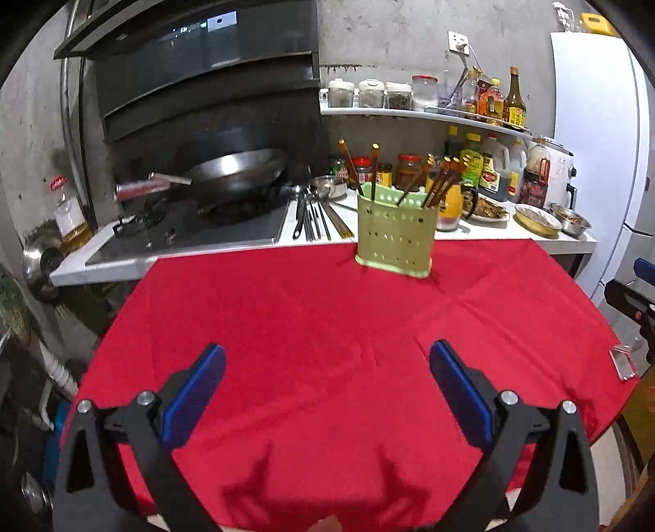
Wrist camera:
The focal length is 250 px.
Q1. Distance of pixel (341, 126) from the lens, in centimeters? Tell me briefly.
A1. The depth is 75.6 centimeters.

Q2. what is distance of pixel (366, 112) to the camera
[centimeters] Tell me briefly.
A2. Looks like 62.0 centimeters.

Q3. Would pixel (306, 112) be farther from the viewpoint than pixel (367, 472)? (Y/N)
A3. Y

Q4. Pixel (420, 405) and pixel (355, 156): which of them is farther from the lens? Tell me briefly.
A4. Pixel (355, 156).

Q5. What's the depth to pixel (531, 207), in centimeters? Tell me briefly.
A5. Maybe 63.0 centimeters.

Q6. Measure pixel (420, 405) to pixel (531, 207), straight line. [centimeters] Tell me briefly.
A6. Roughly 80.4 centimeters in a straight line.

